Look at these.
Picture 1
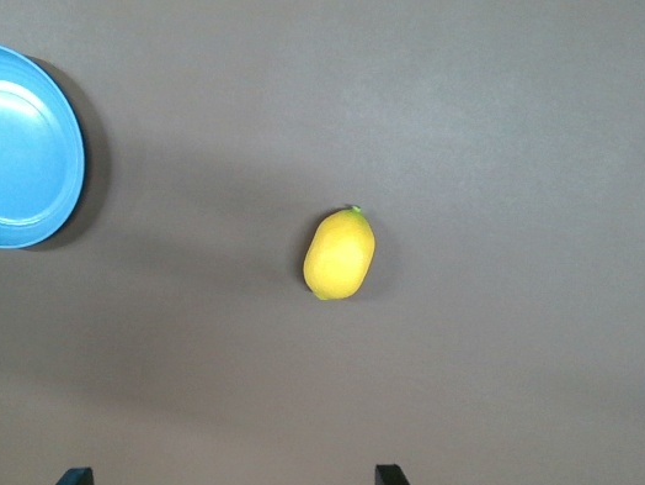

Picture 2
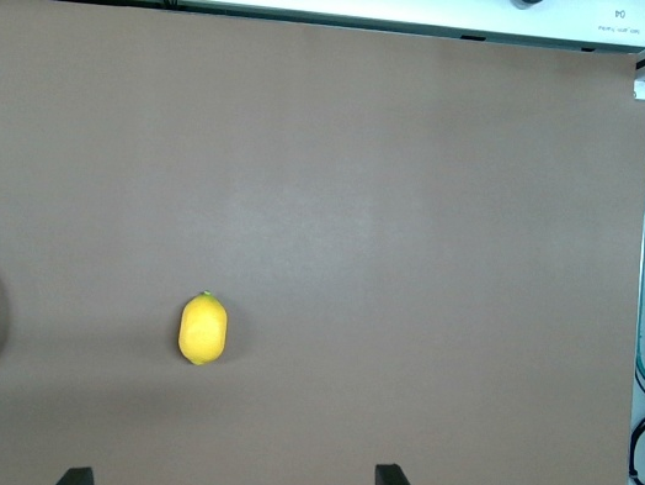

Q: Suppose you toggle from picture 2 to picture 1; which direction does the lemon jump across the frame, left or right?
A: right
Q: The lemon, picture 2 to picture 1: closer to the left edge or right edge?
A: right edge
